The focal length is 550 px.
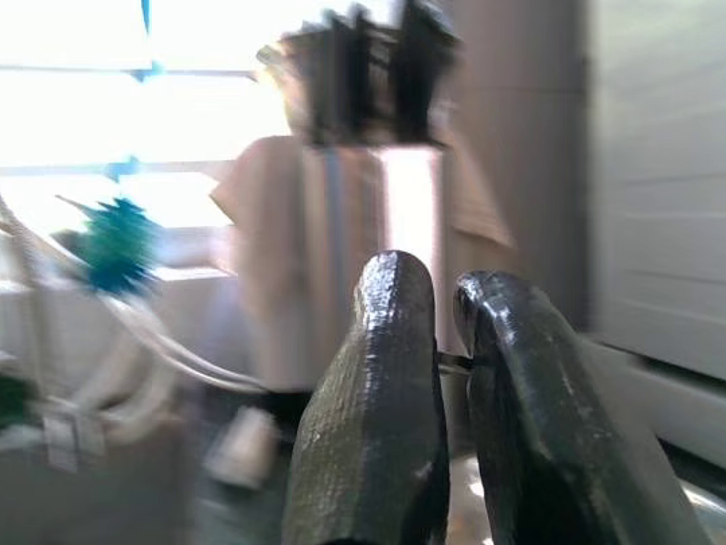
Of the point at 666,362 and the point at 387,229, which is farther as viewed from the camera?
the point at 666,362

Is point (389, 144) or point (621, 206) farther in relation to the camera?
point (621, 206)

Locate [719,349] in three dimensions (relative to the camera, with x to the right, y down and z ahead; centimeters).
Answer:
(27.9, 6.0, 41.5)

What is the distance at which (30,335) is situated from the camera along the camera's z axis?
1.683 feet

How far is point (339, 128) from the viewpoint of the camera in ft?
1.26

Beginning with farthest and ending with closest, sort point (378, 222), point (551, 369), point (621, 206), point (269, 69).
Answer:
point (621, 206)
point (269, 69)
point (378, 222)
point (551, 369)

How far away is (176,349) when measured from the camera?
47.5cm

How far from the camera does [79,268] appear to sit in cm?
41.4

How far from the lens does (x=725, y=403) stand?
408 millimetres

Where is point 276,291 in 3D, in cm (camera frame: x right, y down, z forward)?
(-7.4, 1.6, 45.4)

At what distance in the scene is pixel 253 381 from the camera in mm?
513

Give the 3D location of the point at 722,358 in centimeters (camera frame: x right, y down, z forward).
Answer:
(28.0, 6.7, 41.3)

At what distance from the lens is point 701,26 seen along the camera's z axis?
40.5 centimetres

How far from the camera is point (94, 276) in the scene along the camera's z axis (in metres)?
0.41

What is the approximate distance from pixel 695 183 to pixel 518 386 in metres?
0.44

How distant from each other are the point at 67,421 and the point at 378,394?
1.348ft

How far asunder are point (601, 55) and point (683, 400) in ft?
1.05

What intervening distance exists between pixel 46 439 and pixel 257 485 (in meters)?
0.16

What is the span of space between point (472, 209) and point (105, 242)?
311 mm

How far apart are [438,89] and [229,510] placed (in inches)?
12.62

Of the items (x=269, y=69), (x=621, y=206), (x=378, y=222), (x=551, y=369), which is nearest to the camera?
(x=551, y=369)

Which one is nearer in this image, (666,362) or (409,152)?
(409,152)

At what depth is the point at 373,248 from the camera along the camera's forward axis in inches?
14.44
